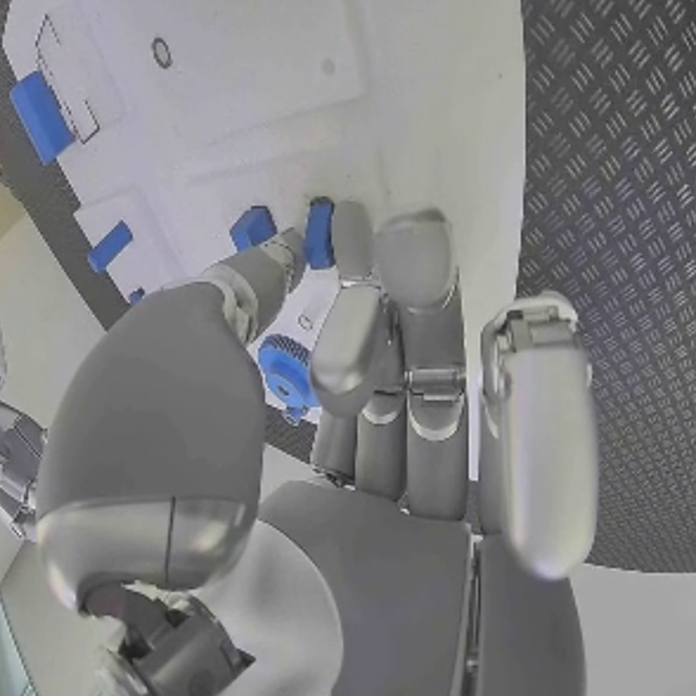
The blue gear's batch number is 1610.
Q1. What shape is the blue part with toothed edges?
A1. It is round, like a gear.

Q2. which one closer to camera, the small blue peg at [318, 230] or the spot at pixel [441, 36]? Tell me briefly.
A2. The spot at pixel [441, 36] is the nearer one.

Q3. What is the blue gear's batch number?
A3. It is 1610.

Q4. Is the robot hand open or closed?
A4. The hand is partly closed, with its fingers curled.

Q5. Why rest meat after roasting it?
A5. Resting lets the juices settle back into the meat, so it stays moist when cut.

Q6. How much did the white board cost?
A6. I can't tell its price from the photo.

